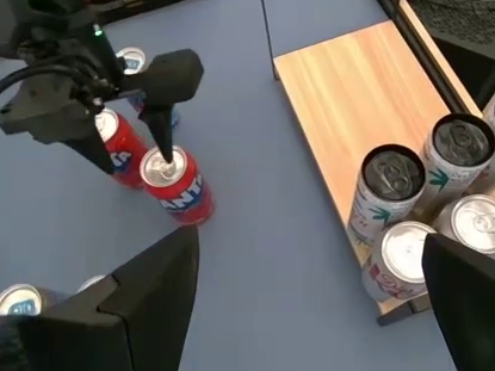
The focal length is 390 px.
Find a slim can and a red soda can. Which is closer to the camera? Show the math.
Slim can: at (391, 175), depth ≈ 33.3 cm
Red soda can: at (174, 183), depth ≈ 43.0 cm
Comparison: 33.3 < 43.0
Closer to the camera: slim can
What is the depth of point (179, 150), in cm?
44.6
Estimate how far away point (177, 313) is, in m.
0.086
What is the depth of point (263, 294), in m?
0.493
